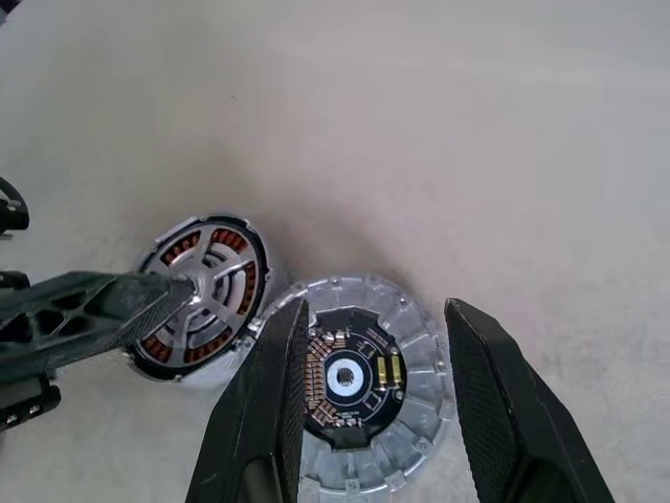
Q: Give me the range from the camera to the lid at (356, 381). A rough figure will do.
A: 14 cm
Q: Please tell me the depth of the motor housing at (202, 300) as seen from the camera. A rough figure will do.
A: 19 cm
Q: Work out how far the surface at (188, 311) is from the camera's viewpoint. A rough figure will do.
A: 19 cm
